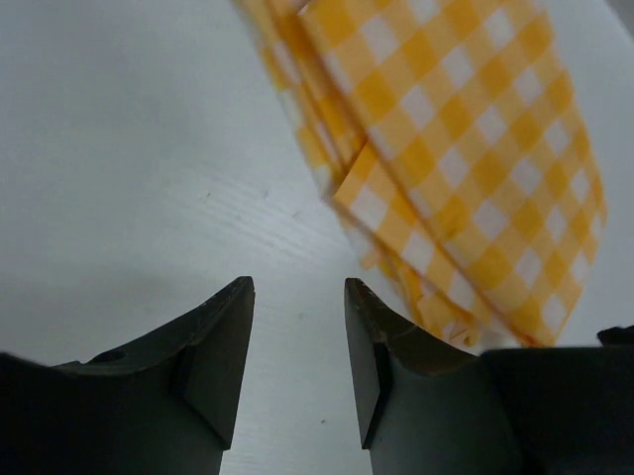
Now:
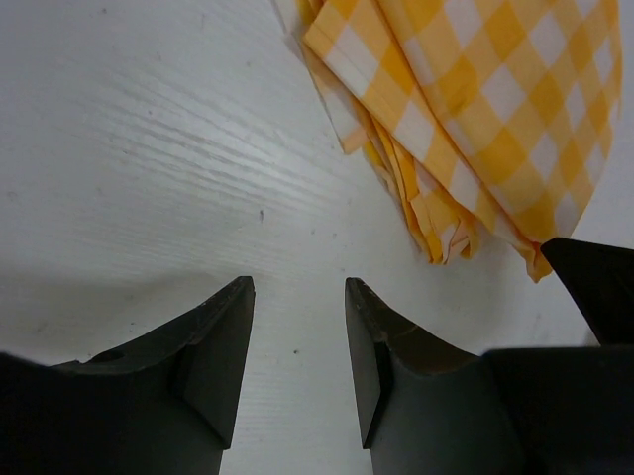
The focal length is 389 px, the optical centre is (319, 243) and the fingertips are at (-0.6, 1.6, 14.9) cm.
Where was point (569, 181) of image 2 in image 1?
[554, 285]
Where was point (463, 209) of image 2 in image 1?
[460, 309]
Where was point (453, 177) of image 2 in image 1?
[451, 284]
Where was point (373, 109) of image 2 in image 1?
[385, 238]
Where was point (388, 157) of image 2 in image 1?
[397, 271]
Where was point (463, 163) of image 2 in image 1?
[459, 274]
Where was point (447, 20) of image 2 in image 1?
[440, 172]
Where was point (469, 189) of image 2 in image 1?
[465, 293]
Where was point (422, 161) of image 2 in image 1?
[424, 273]
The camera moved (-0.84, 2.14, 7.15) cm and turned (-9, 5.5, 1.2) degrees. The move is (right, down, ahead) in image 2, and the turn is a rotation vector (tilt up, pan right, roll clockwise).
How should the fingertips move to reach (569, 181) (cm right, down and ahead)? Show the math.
Same point in image 1: (554, 285)
Lens distortion: small
Without the rotation = (554, 285) rotated by (9, -5.5, -1.2) degrees = (505, 219)
Shift in x = 505 − 569 = -64 px
Pixels from centre = 505 − 319 = 186 px
Depth = (focal length × move right − pixels from centre × move ahead) / shift = (389 × (-0.84) − 186 × 7.15) / (-64) = (-326.76 − 1329.9) / (-64) = -1656.66 / (-64) = 25.9 cm
Right of the camera ≈ 16.8 cm
Down from the camera ≈ -4.2 cm
From the fingertips = (right, down, depth) − fingertips = (16.8, -4.2, 25.9) − (-0.6, 1.6, 14.9) = (17.4, -5.8, 11.0) cm
Would closing now pinch that exact spot? no
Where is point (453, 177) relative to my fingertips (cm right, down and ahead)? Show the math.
Same point in image 1: (451, 284)
Lens distortion: small
Without the rotation = (451, 284) rotated by (9, -5.5, -1.2) degrees = (410, 220)
Shift in x = 410 − 453 = -43 px
Pixels from centre = 410 − 319 = 91 px
Depth = (focal length × move right − pixels from centre × move ahead) / shift = (389 × (-0.84) − 91 × 7.15) / (-43) = (-326.76 − 650.65) / (-43) = -977.41 / (-43) = 22.7 cm
Right of the camera = (x − centre x) × depth / focal length = (453 − 319) × 22.7 / 389 = 7.8 cm
Down from the camera = (y − centre y) × depth / focal length = (177 − 243) × 22.7 / 389 = -3.9 cm
From the fingertips = (right, down, depth) − fingertips = (7.8, -3.9, 22.7) − (-0.6, 1.6, 14.9) = (8.4, -5.5, 7.8) cm
Would closing now pinch that exact spot? no
